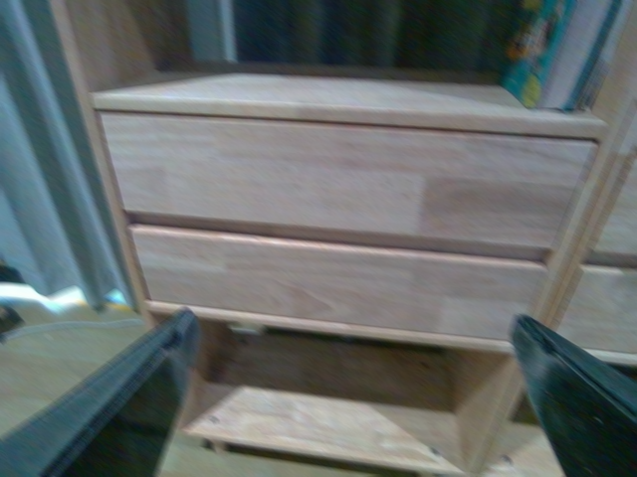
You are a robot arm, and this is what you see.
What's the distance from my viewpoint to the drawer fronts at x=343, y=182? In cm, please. 45.5 cm.
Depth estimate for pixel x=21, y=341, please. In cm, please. 112.2 cm.
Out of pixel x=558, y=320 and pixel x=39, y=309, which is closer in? Pixel x=558, y=320.
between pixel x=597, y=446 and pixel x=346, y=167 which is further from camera Pixel x=346, y=167.
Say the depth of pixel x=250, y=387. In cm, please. 87.7 cm.
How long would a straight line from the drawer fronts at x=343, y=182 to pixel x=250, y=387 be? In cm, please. 60.1 cm.
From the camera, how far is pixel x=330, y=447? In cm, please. 75.9 cm.
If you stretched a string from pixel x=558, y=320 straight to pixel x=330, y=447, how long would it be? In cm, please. 47.8 cm.
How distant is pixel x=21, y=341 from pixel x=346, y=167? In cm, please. 116.5 cm.
